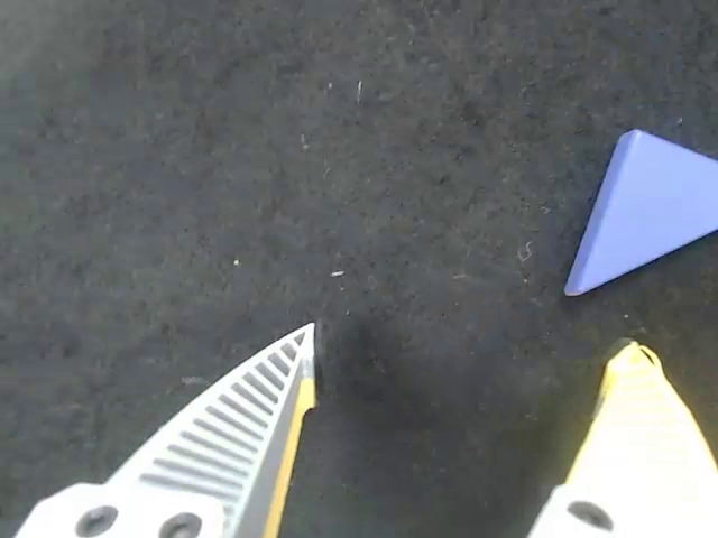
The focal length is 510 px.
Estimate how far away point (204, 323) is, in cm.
14.0
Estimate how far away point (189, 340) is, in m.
0.14
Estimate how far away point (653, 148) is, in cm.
13.7
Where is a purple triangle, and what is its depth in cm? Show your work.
Position in the image: (645, 206)
Edges: (593, 208), (688, 243)
Apparent size = √((688 - 593)² + (243 - 208)²) = 101 px
Actual size ≈ 2.6 cm
Depth = focal length × actual size / apparent size = 510 × 2.6 / 101 = 13.1 cm
